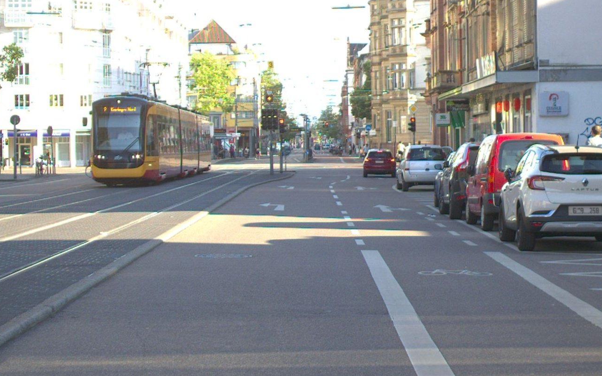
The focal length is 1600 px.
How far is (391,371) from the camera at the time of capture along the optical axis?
36.0ft

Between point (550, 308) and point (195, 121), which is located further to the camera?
point (195, 121)

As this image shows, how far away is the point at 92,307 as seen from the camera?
1515cm

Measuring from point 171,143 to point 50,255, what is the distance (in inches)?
1537

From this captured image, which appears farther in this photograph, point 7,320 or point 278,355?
point 7,320

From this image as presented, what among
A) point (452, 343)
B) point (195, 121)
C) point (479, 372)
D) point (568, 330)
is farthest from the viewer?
point (195, 121)

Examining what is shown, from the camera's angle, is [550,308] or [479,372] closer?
[479,372]

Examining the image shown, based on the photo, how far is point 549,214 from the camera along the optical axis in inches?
902

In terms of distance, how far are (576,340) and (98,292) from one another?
5.44 meters

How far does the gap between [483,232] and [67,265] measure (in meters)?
12.1

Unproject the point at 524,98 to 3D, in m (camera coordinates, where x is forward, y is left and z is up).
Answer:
(60.18, -8.46, 3.36)

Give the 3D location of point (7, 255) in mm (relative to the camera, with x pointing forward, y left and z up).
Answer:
(21730, 3970, -908)

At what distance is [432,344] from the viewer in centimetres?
1258

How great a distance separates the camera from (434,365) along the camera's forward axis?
1129 centimetres

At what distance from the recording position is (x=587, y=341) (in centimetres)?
1299

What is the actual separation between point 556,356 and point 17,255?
11334 mm

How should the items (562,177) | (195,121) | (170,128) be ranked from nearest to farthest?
(562,177) < (170,128) < (195,121)

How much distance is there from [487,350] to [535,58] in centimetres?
4599

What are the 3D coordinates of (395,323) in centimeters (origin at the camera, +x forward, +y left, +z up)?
(1424, -84, -119)

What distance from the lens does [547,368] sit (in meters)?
11.2

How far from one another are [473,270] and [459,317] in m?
5.66

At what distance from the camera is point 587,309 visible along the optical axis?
51.4 feet

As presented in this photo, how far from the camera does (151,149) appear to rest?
60640 mm
